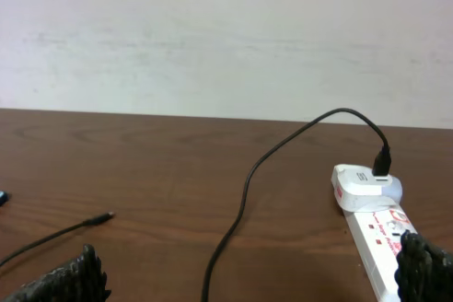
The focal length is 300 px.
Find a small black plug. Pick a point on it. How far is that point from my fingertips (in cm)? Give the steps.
Where the fingertips would meet: pixel (241, 273), depth ≈ 9.5 cm
Small black plug: pixel (383, 161), depth ≈ 33.3 cm
Ahead = object depth - fingertip depth = 33.3 - 9.5 = 23.8 cm
Right of the fingertips ≈ 15.8 cm
Down from the fingertips ≈ -3.8 cm
Distance = √(ahead² + right² + down²) = √(23.8² + 15.8² + (-3.8)²) = 28.8 cm
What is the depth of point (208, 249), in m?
0.317
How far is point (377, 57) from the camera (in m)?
0.547
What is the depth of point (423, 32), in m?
0.521
